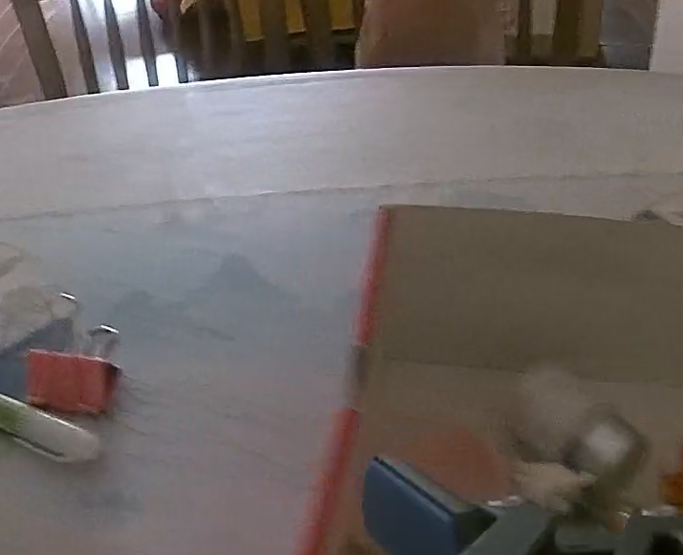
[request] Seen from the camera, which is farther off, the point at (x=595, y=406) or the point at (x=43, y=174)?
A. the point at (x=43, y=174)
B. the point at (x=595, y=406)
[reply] A
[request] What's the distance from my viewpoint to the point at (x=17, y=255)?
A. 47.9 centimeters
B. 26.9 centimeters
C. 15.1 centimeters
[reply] A
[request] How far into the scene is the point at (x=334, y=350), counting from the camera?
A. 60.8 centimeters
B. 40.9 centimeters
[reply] B
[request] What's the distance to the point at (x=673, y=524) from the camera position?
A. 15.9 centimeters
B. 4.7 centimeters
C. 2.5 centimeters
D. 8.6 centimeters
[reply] D
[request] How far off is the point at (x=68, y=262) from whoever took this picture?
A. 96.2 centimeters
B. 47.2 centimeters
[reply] B
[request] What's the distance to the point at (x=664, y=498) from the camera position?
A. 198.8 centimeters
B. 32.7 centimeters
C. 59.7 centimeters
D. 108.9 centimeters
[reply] B
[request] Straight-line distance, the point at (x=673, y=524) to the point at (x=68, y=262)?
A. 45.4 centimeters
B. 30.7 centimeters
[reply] A
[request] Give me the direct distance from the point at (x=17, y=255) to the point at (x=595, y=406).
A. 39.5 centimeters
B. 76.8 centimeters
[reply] A
